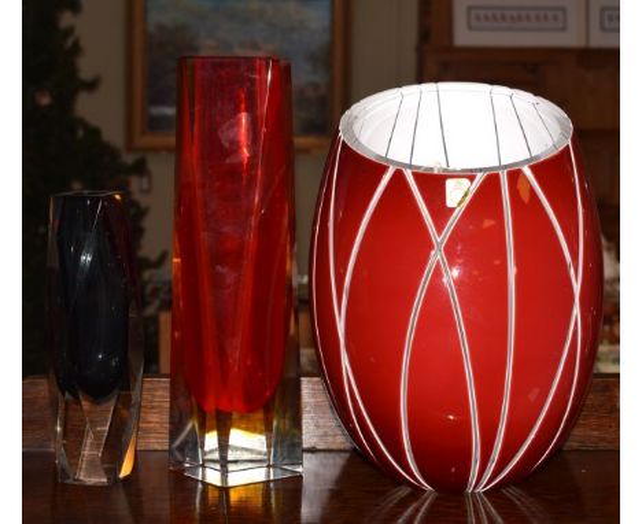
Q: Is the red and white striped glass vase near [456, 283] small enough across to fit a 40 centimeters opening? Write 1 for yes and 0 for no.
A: 1
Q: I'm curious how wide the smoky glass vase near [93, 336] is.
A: ~6 centimeters
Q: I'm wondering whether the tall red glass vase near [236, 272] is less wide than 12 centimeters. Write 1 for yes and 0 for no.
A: 1
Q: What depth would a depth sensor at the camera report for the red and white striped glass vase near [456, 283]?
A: ~92 centimeters
